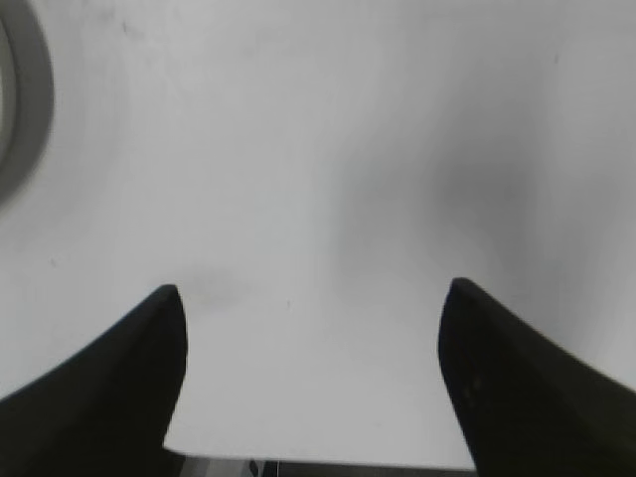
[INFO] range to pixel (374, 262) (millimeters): 291
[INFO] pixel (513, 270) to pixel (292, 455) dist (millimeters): 192
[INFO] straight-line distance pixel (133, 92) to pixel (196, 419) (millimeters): 213
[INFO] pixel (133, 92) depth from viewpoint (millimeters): 265
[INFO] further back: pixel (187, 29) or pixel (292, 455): pixel (292, 455)
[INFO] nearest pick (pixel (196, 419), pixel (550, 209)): pixel (550, 209)
